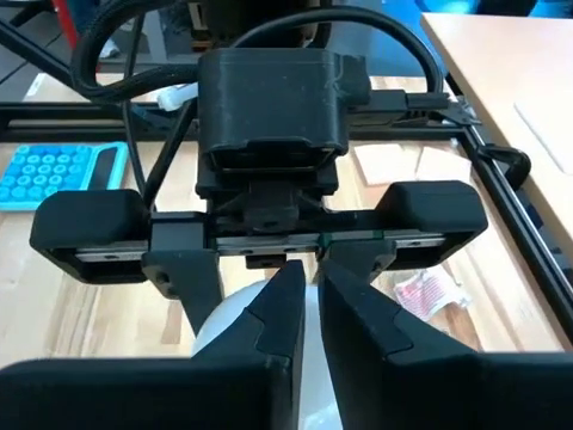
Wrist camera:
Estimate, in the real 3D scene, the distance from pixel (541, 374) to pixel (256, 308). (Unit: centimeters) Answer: 5.0 cm.
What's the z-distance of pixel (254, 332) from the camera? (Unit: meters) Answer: 0.066 m.
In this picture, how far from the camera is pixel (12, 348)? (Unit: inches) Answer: 15.3 in.
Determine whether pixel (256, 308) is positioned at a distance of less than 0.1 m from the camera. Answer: Yep.
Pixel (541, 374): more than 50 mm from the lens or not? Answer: Nope.
